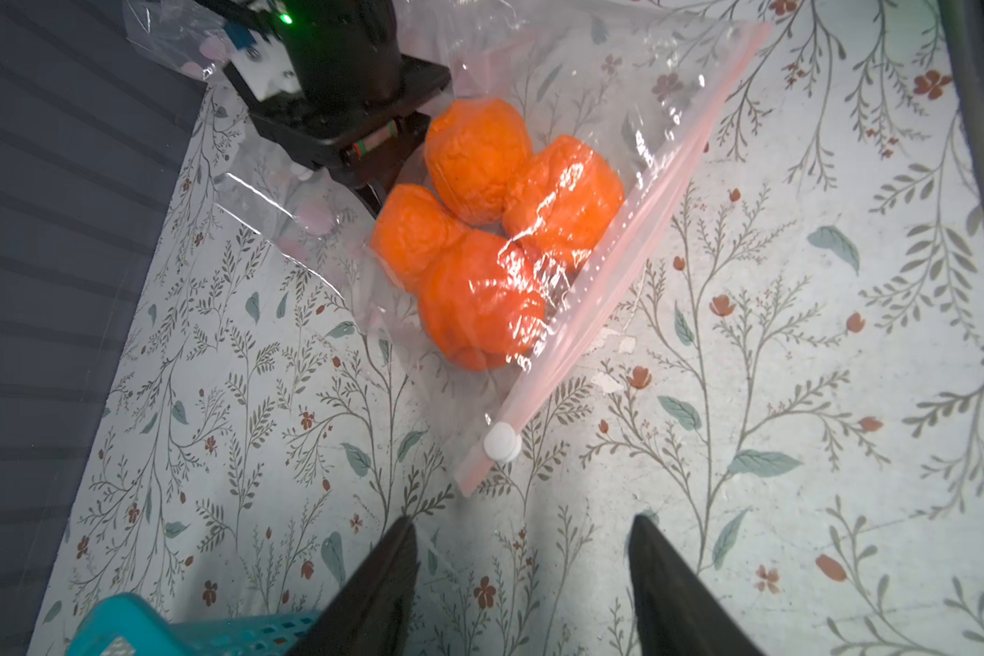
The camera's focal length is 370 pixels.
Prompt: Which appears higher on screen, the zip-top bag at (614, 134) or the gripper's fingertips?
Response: The zip-top bag at (614, 134)

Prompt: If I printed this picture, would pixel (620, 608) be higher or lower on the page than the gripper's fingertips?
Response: Lower

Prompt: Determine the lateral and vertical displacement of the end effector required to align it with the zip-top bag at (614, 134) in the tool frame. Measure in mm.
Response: 64 to the right, 80 up

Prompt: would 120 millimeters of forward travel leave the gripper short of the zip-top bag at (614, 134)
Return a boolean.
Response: True

